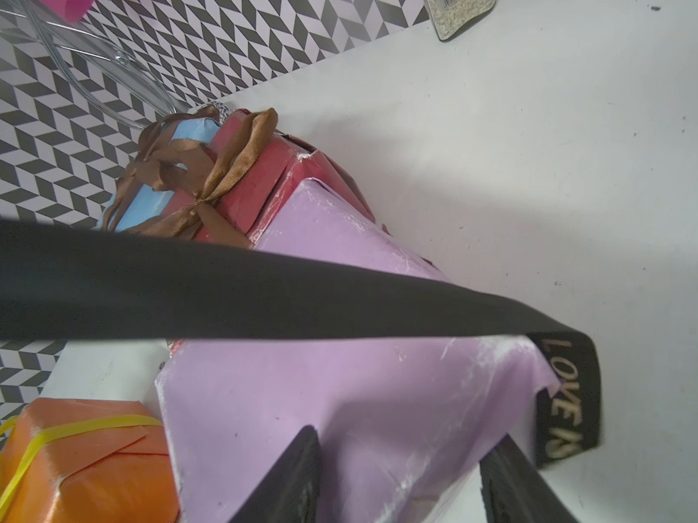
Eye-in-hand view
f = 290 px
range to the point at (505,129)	0.199m.
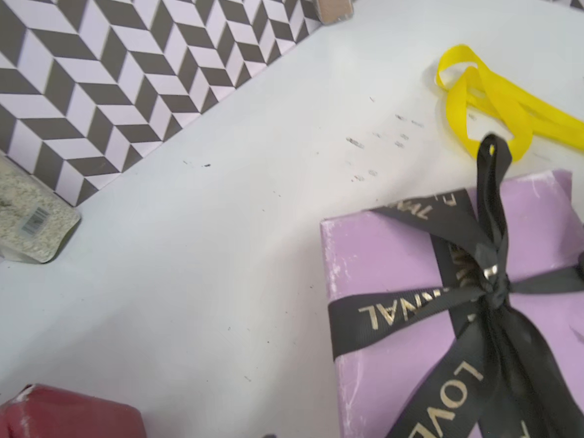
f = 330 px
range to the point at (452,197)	0.163m.
